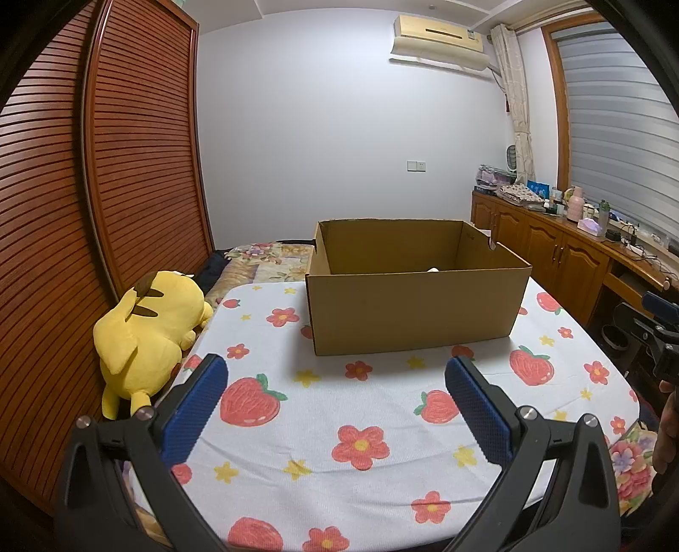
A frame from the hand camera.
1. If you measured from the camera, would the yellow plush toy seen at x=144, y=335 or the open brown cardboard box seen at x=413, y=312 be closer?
the open brown cardboard box
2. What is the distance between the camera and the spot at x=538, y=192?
approx. 59.7 inches
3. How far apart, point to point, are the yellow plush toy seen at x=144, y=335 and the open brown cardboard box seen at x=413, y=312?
approx. 24.1 inches
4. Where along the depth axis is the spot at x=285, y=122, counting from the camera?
approx. 71.0 inches
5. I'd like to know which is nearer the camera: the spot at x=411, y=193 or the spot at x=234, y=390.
the spot at x=234, y=390
